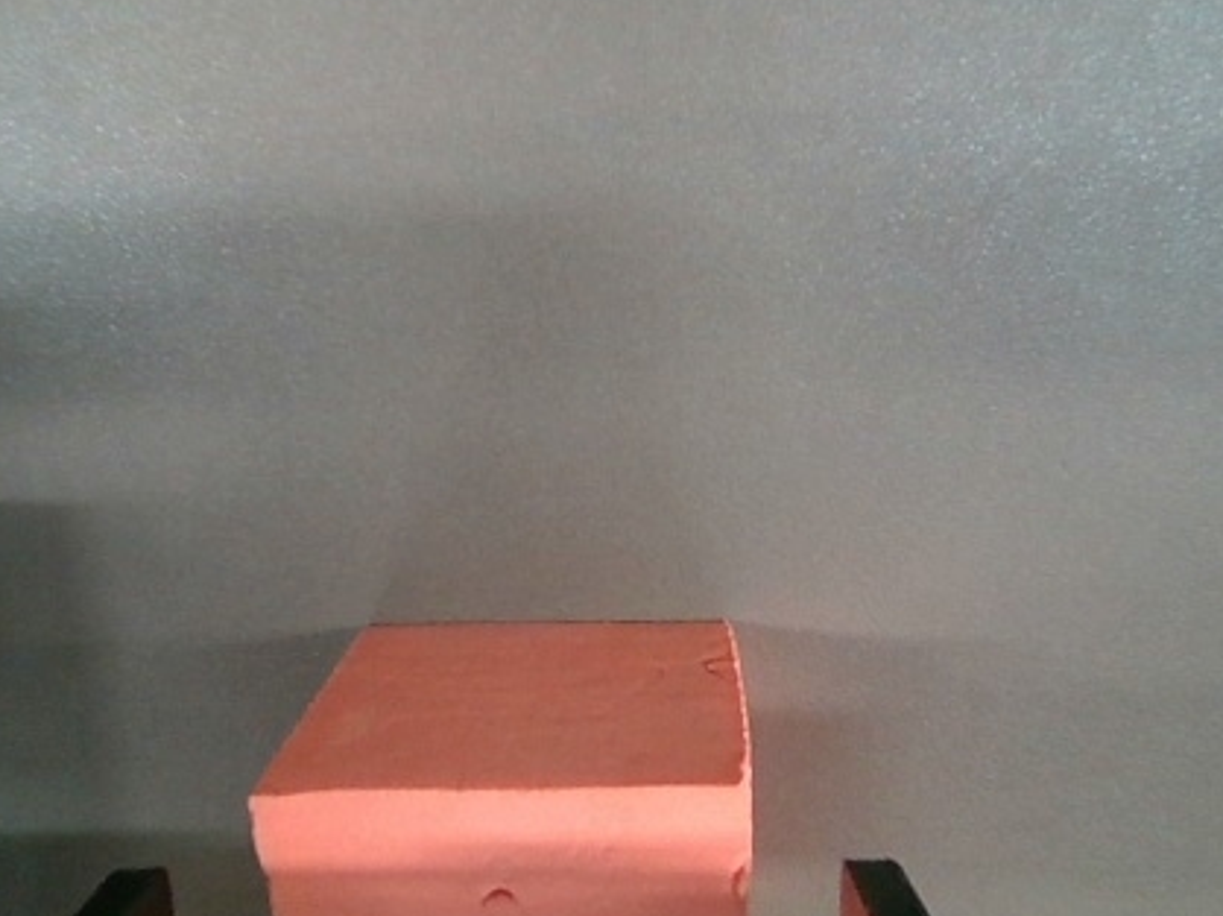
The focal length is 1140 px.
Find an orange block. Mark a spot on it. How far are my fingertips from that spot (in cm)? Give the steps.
Where the fingertips would meet: pixel (509, 885), depth ≈ 16.4 cm
Orange block: pixel (522, 891), depth ≈ 13.3 cm
Ahead = object depth - fingertip depth = 13.3 - 16.4 = -3.1 cm
Right of the fingertips ≈ 0.4 cm
Down from the fingertips ≈ -1.1 cm
Total distance = √(ahead² + right² + down²) = √((-3.1)² + 0.4² + (-1.1)²) = 3.3 cm
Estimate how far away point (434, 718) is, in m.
0.151
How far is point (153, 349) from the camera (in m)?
0.183
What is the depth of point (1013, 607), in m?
0.182
